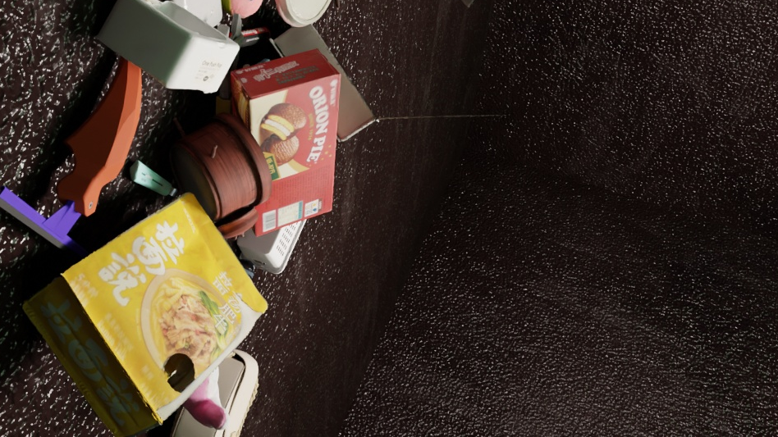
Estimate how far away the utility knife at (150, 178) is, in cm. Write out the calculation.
Edge pixels: (131, 164), (174, 196)
Physical size across the line of sight ≈ 6.0 cm
Size in the image = √((174 − 131)² + (196 − 164)²) = 54 px
Focal length ≈ 750 px
Distance from the camera = focal length × physical size ÷ size in the image = 750 × 6.0 ÷ 54 = 83.3 cm
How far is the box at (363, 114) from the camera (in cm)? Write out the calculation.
Edge pixels: (291, 28), (484, 116)
Physical size across the line of sight ≈ 28.7 cm
Size in the image = √((484 − 291)² + (116 − 28)²) = 212 px
Distance from the camera = focal length × physical size ÷ size in the image = 750 × 28.7 ÷ 212 = 101.5 cm
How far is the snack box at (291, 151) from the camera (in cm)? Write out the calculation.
Edge pixels: (279, 57), (306, 219)
Physical size across the line of sight ≈ 20.1 cm
Size in the image = √((306 − 279)² + (219 − 57)²) = 164 px
Distance from the camera = focal length × physical size ÷ size in the image = 750 × 20.1 ÷ 164 = 91.9 cm
